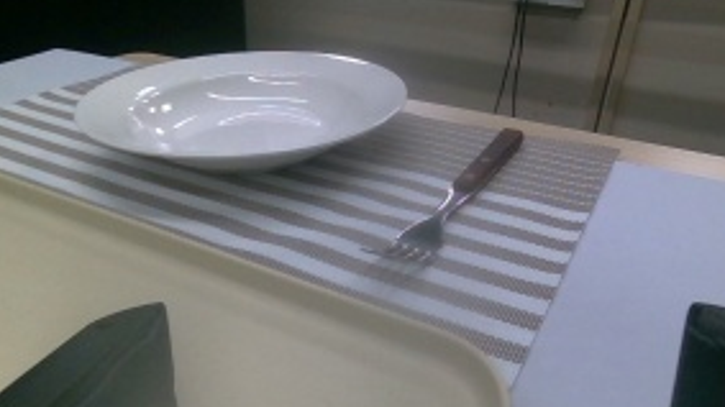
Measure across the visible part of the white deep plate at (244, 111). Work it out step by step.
Real size: about 19.8 cm
Edges: (78, 111), (398, 111)
Size in pixels = 398 - 78 = 320 px
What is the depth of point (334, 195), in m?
0.322
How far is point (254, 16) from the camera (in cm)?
163.9
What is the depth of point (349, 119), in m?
0.373
